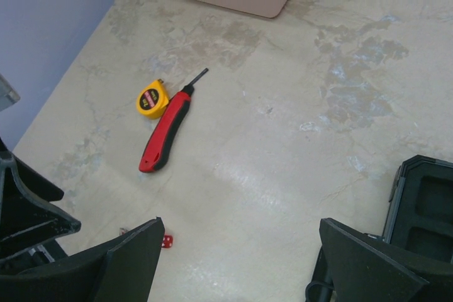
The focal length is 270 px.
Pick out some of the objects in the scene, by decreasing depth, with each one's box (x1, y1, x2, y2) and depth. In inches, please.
- yellow tape measure: [137, 79, 169, 119]; 18.0 in
- red black screwdriver: [139, 68, 208, 172]; 16.6 in

